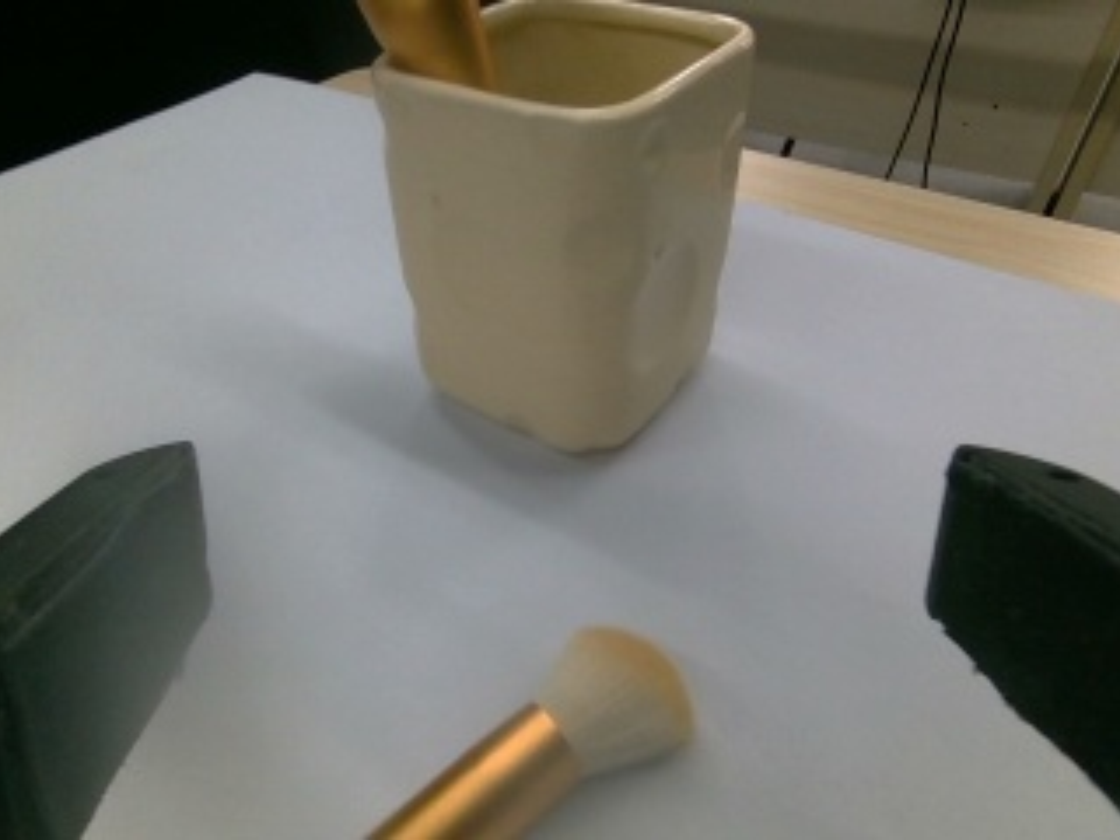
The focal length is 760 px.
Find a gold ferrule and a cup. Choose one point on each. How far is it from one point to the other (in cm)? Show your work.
Gold ferrule: at (449, 47), depth: about 18.6 cm
Cup: at (561, 173), depth: about 16.9 cm
Difference in the image plane: about 4.5 cm
Depth difference = 18.6 - 16.9 = 1.7 cm
Straight-line distance = sqrt(difference in the image plane^2 + depth difference^2) = sqrt(4.5^2 + 1.7^2) = 4.8 cm
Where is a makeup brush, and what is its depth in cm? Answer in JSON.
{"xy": [607, 719], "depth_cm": 15.8}
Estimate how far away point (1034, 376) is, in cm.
25.3
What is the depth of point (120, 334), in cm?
31.0
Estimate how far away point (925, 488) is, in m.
0.222
